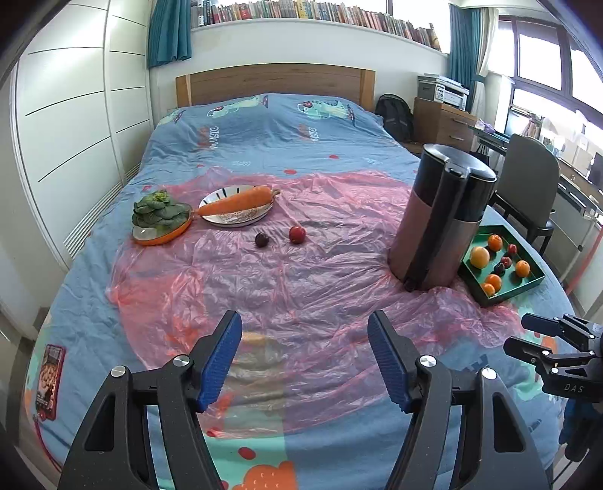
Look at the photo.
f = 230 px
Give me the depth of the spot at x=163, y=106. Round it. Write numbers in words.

fifty-two inches

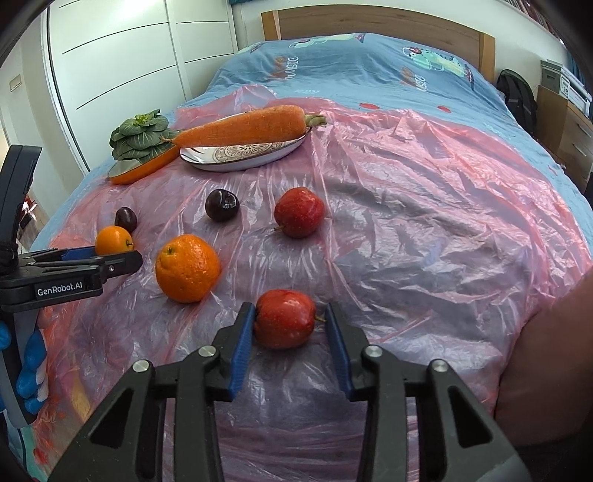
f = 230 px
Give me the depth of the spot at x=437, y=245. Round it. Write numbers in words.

five inches

